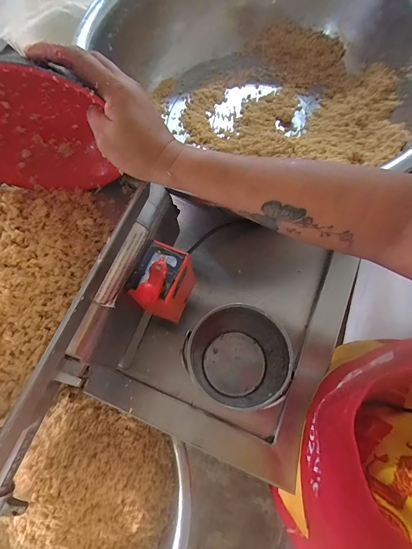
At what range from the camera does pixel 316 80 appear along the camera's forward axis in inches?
28.91

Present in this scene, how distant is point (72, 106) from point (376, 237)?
321mm

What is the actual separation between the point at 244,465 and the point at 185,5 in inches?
37.50

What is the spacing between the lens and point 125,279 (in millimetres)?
391

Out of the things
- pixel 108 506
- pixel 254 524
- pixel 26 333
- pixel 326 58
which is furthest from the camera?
pixel 254 524

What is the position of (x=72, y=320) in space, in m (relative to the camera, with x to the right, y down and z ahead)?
(-0.153, 0.052, 0.349)

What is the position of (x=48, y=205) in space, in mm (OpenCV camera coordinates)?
(-180, -79, 349)

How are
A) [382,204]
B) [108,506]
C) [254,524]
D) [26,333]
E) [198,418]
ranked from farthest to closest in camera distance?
[254,524] > [108,506] > [198,418] > [26,333] > [382,204]

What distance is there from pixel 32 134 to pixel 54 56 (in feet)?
0.403

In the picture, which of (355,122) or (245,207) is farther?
(355,122)

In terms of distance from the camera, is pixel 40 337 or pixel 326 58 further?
pixel 326 58

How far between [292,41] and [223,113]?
0.239 m

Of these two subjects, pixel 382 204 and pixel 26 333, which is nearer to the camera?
pixel 382 204

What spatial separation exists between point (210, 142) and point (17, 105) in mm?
448

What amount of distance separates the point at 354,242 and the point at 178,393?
1.226 ft

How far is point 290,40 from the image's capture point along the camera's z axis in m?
0.727

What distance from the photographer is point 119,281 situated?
0.386 meters

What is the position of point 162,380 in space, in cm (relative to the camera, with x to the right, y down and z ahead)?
(-7.5, 18.2, 52.5)

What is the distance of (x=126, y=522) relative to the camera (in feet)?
2.024

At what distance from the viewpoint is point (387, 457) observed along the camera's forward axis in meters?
0.225

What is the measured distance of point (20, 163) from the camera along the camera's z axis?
1.146ft

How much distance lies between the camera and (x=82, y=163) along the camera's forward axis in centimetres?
36.8

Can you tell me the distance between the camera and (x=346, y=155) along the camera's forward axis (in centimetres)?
56.8
